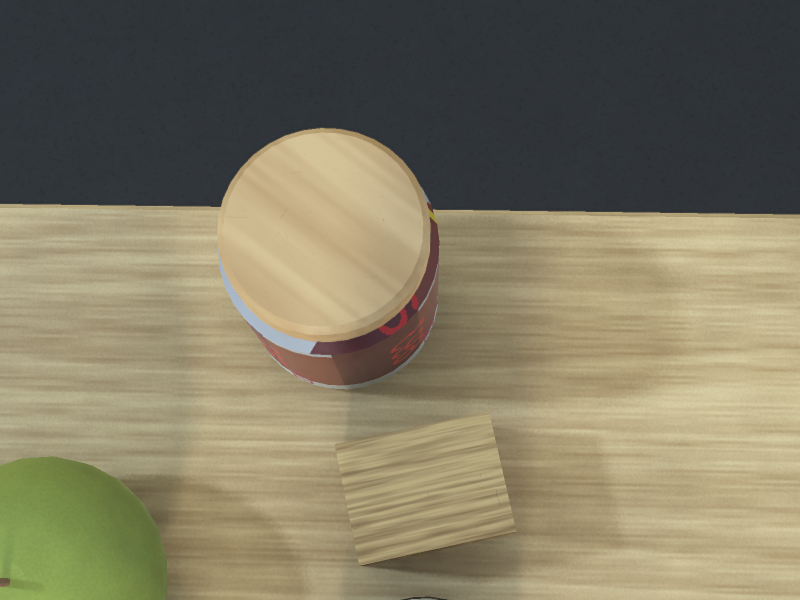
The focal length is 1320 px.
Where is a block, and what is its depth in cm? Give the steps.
Pixel: (424, 489)
Endpoints: (347, 505), (502, 472)
Apparent span = sqrt((502 - 347)**2 + (505 - 472)**2) = 158 px
Actual span ~ 4.8 cm
Distance from the camera = focal length * actual span / apparent span = 1320 * 4.8 / 158 = 40.1 cm
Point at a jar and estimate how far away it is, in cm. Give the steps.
Pixel: (331, 256)
Endpoints: (219, 258), (438, 258)
Apparent span = 438 - 219 = 219 px
Actual span ~ 6.3 cm
Distance from the camera = focal length * actual span / apparent span = 1320 * 6.3 / 219 = 38.0 cm
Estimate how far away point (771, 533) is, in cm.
43.9
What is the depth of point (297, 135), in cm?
36.9
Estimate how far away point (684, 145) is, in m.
1.098
